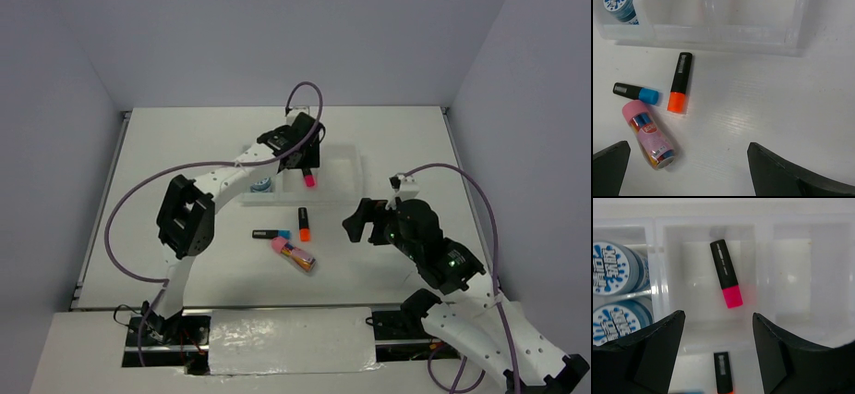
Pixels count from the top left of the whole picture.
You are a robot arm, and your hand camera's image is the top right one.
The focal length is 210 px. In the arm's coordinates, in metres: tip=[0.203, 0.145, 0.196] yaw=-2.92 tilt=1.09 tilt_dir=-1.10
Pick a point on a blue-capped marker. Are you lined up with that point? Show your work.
Blue-capped marker: at (636, 93)
Going straight down, the gripper lands at: (743, 151)
Error right in the picture ≈ -0.187 m
Error up in the picture ≈ 0.106 m
Picture right, in the arm's axes = (cos(yaw), sin(yaw)) = (cos(-2.92), sin(-2.92)) = (-0.976, -0.220)
Picture up, in the arm's axes = (-sin(yaw), cos(yaw)) = (0.220, -0.976)
Move = error right · picture right + error up · picture up = -0.187 · (-0.976, -0.220) + 0.106 · (0.220, -0.976) = (0.206, -0.062) m
New position = tip + move = (0.203, 0.145) + (0.206, -0.062) = (0.409, 0.083) m
Length of the move = √(0.206² + (-0.062)²) = 0.215 m
Lined up (within 0.02 m)? 0.215 ≥ 0.02, so no
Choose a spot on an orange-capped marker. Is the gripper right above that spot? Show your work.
Orange-capped marker: at (680, 82)
Going straight down, the gripper lands at: (743, 151)
Error right in the picture ≈ -0.097 m
Error up in the picture ≈ 0.114 m
Picture right, in the arm's axes = (cos(yaw), sin(yaw)) = (cos(-2.92), sin(-2.92)) = (-0.976, -0.220)
Picture up, in the arm's axes = (-sin(yaw), cos(yaw)) = (0.220, -0.976)
Move = error right · picture right + error up · picture up = -0.097 · (-0.976, -0.220) + 0.114 · (0.220, -0.976) = (0.120, -0.090) m
New position = tip + move = (0.203, 0.145) + (0.120, -0.090) = (0.323, 0.055) m
Length of the move = √(0.120² + (-0.090)²) = 0.150 m
Lined up (within 0.02 m)? 0.150 ≥ 0.02, so no
